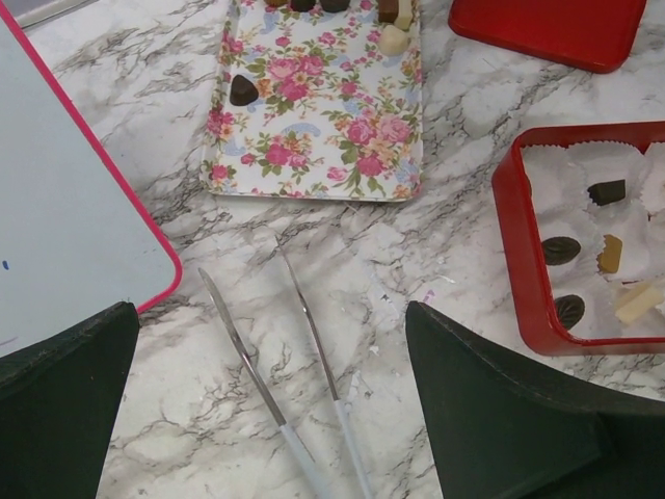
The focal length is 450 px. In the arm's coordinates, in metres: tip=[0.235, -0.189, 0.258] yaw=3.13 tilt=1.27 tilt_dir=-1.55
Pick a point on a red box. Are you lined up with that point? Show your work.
Red box: at (546, 335)
Where the gripper would land if it went straight down: (305, 391)
Gap right in the image ~ 0.186 m
Gap up in the image ~ 0.034 m
Image right, in the arm's axes = (cos(yaw), sin(yaw)) = (cos(3.13), sin(3.13)) = (-1.000, 0.012)
Image up, in the arm's axes = (-sin(yaw), cos(yaw)) = (-0.012, -1.000)
Move = gap right * image right + gap up * image up = 0.186 * (-1.000, 0.012) + 0.034 * (-0.012, -1.000) = (-0.186, -0.032) m
Target = tip + move = (0.235, -0.189) + (-0.186, -0.032) = (0.049, -0.221) m
Length of the move = sqrt((-0.186)**2 + (-0.032)**2) = 0.189 m
Lined up (within 0.02 m)? 0.189 >= 0.02, so no
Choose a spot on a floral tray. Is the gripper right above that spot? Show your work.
Floral tray: at (322, 140)
Where the gripper would land if it went straight down: (305, 391)
Gap right in the image ~ 0.022 m
Gap up in the image ~ 0.241 m
Image right, in the arm's axes = (cos(yaw), sin(yaw)) = (cos(3.13), sin(3.13)) = (-1.000, 0.012)
Image up, in the arm's axes = (-sin(yaw), cos(yaw)) = (-0.012, -1.000)
Move = gap right * image right + gap up * image up = 0.022 * (-1.000, 0.012) + 0.241 * (-0.012, -1.000) = (-0.025, -0.241) m
Target = tip + move = (0.235, -0.189) + (-0.025, -0.241) = (0.210, -0.430) m
Length of the move = sqrt((-0.025)**2 + (-0.241)**2) = 0.242 m
Lined up (within 0.02 m)? 0.242 >= 0.02, so no
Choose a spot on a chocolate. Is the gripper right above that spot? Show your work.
Chocolate: at (561, 248)
Where the gripper would land if it went straight down: (305, 391)
Gap right in the image ~ 0.224 m
Gap up in the image ~ 0.114 m
Image right, in the arm's axes = (cos(yaw), sin(yaw)) = (cos(3.13), sin(3.13)) = (-1.000, 0.012)
Image up, in the arm's axes = (-sin(yaw), cos(yaw)) = (-0.012, -1.000)
Move = gap right * image right + gap up * image up = 0.224 * (-1.000, 0.012) + 0.114 * (-0.012, -1.000) = (-0.225, -0.111) m
Target = tip + move = (0.235, -0.189) + (-0.225, -0.111) = (0.010, -0.300) m
Length of the move = sqrt((-0.225)**2 + (-0.111)**2) = 0.251 m
Lined up (within 0.02 m)? 0.251 >= 0.02, so no
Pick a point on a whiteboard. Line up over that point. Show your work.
Whiteboard: at (7, 239)
Where the gripper would land if it went straight down: (305, 391)
Gap right in the image ~ -0.209 m
Gap up in the image ~ 0.096 m
Image right, in the arm's axes = (cos(yaw), sin(yaw)) = (cos(3.13), sin(3.13)) = (-1.000, 0.012)
Image up, in the arm's axes = (-sin(yaw), cos(yaw)) = (-0.012, -1.000)
Move = gap right * image right + gap up * image up = -0.209 * (-1.000, 0.012) + 0.096 * (-0.012, -1.000) = (0.208, -0.099) m
Target = tip + move = (0.235, -0.189) + (0.208, -0.099) = (0.443, -0.288) m
Length of the move = sqrt(0.208**2 + (-0.099)**2) = 0.230 m
Lined up already (within 0.02 m)? 0.230 >= 0.02, so no
